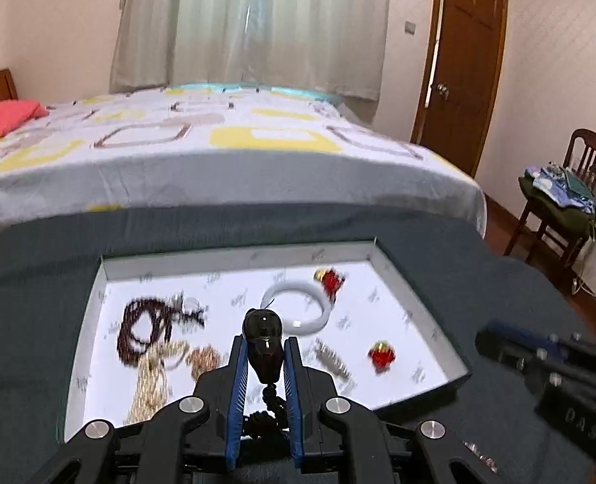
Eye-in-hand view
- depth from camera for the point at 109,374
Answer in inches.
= 7.9
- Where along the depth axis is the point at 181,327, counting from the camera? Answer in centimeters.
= 26.0
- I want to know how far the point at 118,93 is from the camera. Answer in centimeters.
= 148.8
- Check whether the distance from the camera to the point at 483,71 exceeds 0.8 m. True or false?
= True.
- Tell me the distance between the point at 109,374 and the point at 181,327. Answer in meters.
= 0.081
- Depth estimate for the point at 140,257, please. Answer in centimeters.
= 29.6
